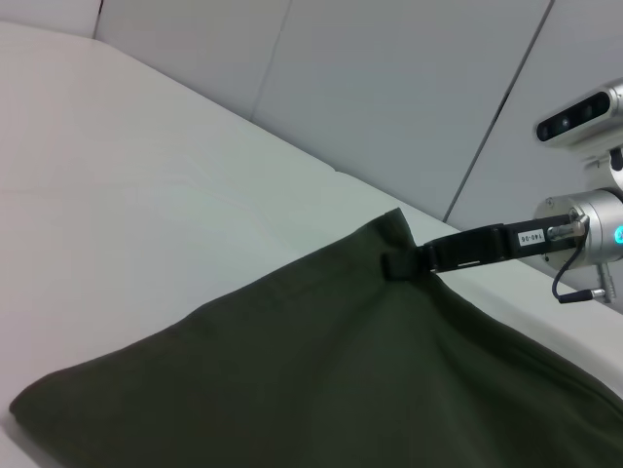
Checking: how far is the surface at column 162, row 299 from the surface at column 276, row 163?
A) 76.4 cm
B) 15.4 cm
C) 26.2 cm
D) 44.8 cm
D

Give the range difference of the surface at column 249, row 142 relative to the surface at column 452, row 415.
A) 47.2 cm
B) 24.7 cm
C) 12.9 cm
A

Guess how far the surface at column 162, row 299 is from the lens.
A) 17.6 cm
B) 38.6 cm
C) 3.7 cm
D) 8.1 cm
B

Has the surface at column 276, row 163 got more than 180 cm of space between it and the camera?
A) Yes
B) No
B

